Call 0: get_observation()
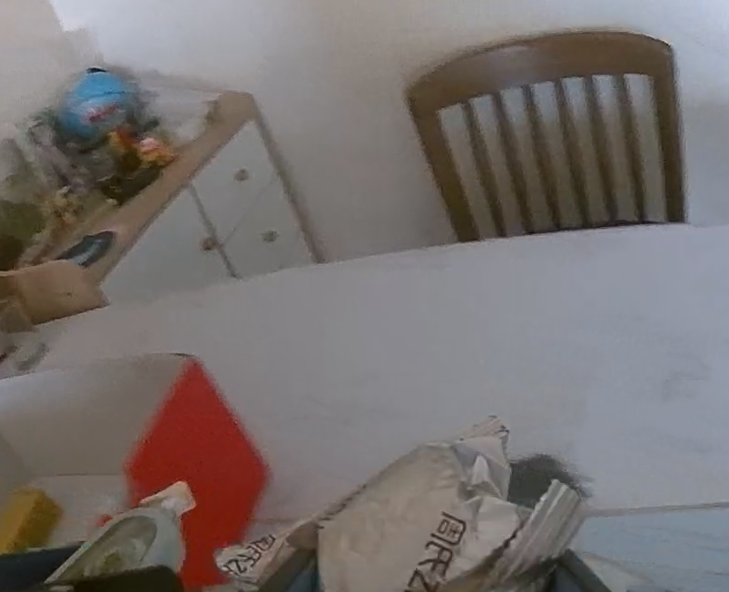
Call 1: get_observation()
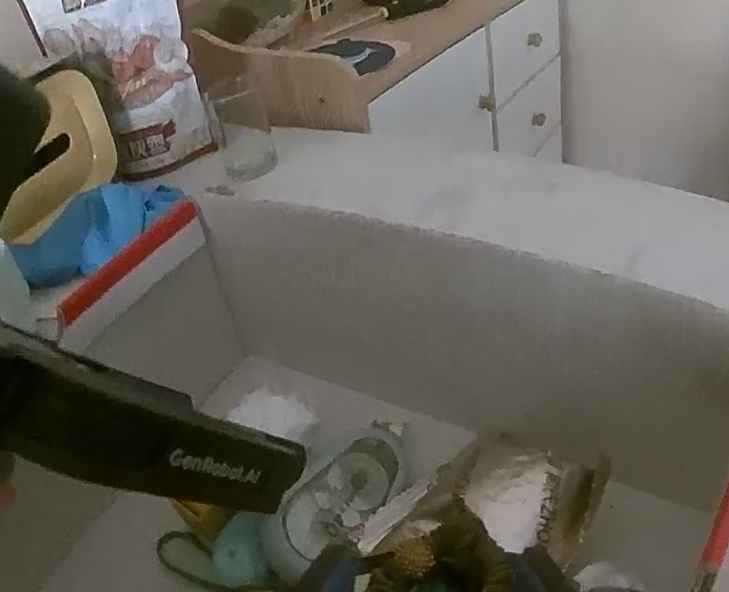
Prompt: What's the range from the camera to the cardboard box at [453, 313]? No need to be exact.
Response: roughly 0.28 m

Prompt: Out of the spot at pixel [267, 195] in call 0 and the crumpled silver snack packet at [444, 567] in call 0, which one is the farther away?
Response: the spot at pixel [267, 195] in call 0

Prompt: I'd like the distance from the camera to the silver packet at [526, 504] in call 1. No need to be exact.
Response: roughly 0.23 m

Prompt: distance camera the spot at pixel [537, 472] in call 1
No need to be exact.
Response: roughly 0.24 m

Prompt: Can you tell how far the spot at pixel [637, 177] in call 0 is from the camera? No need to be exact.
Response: roughly 1.11 m

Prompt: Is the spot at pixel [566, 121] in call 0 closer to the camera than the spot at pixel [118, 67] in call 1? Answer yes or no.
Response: no

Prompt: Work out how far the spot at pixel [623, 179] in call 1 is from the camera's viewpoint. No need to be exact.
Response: roughly 0.48 m

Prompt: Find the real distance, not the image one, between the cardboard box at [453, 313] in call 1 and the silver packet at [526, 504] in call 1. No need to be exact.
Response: roughly 0.09 m

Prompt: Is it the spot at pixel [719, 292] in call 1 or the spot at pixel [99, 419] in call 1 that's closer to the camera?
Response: the spot at pixel [99, 419] in call 1

